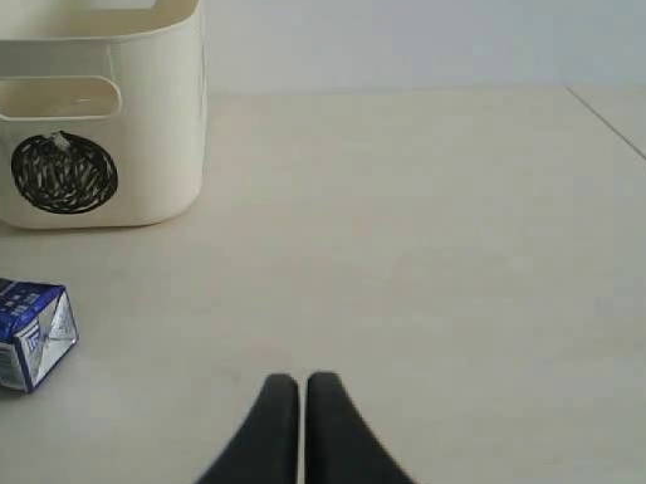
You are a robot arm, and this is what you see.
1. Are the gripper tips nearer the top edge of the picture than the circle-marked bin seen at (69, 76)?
No.
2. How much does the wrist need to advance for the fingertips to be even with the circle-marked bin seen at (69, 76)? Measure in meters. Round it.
0.29 m.
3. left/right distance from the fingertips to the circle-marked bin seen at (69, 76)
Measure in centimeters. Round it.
Left: 14 cm.
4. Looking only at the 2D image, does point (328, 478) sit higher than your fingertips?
No.
